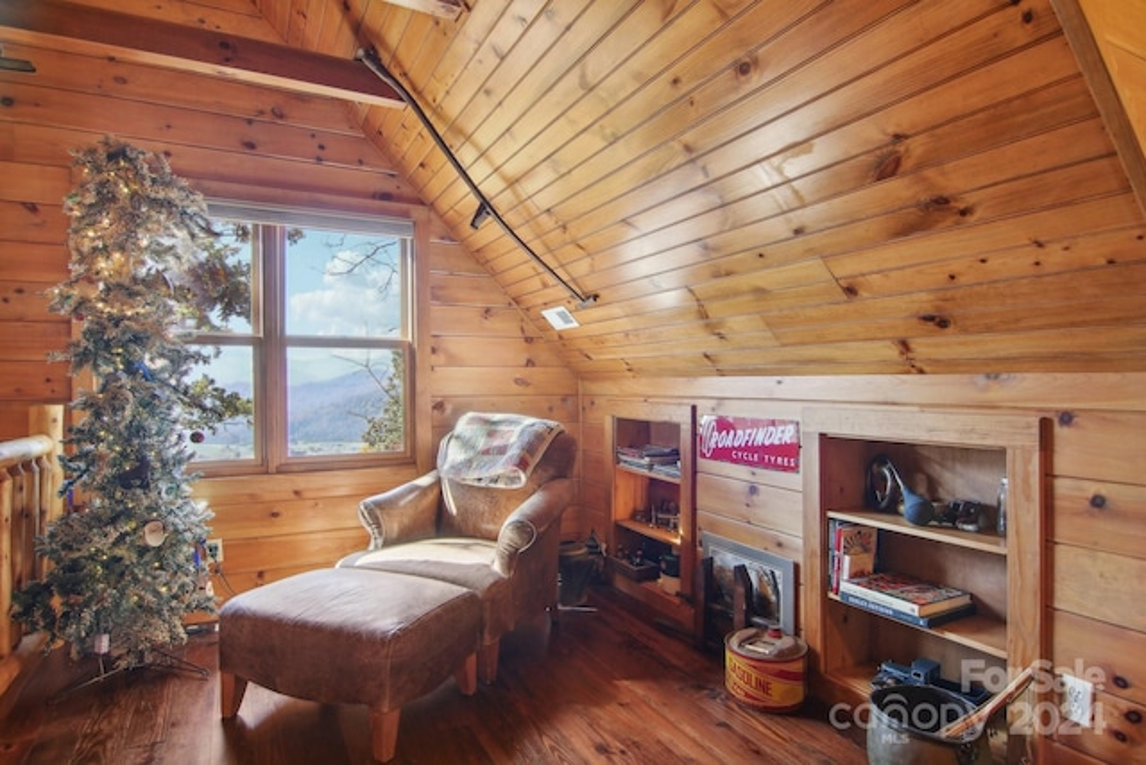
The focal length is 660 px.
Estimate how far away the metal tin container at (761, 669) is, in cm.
229.5
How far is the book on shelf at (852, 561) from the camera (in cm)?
236.1
